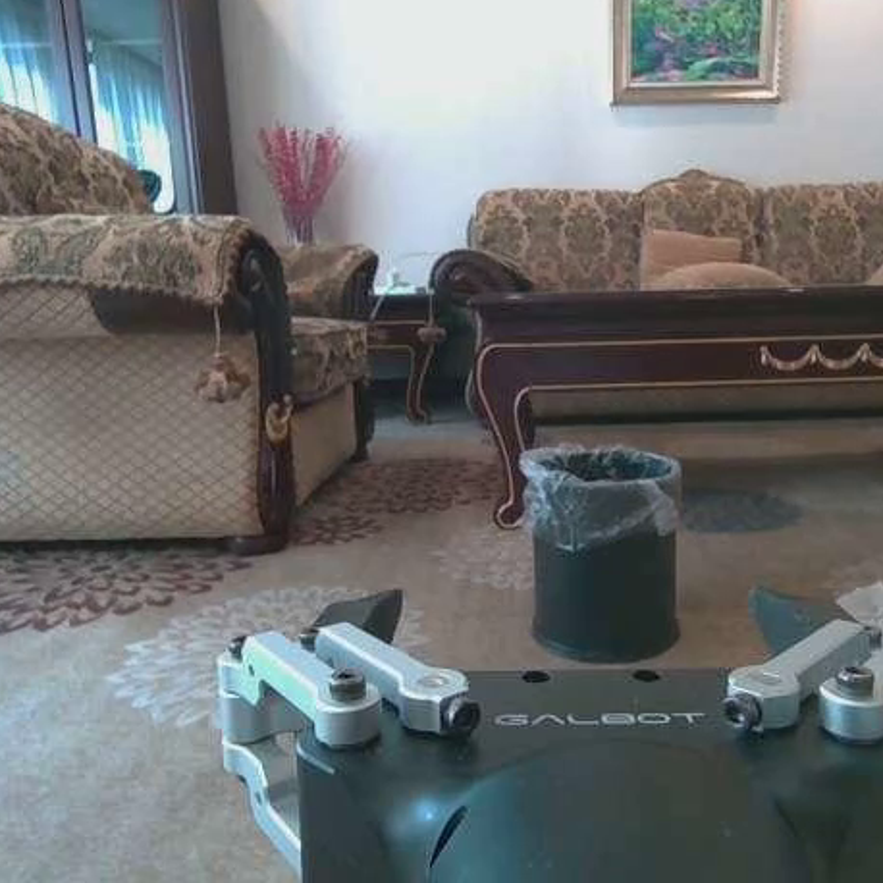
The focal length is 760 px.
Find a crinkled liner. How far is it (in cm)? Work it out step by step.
Location: (590, 498)
Opposite edges: (525, 498), (679, 498)
Apparent size = 679 − 525 = 154 px
True size ≈ 22.1 cm
Depth = focal length × true size / apparent size = 760 × 22.1 / 154 = 109.1 cm
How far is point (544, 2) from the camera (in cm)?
351.9
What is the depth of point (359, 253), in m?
2.277
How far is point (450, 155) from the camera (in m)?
3.641
